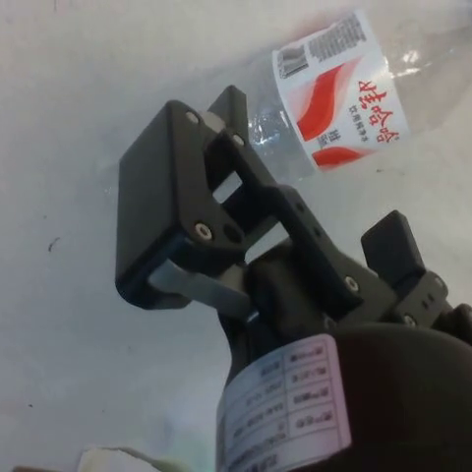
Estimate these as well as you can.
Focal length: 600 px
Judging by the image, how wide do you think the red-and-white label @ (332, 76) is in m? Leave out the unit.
0.047
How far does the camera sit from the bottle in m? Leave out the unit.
0.267
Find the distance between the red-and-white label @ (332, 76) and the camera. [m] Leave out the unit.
0.270
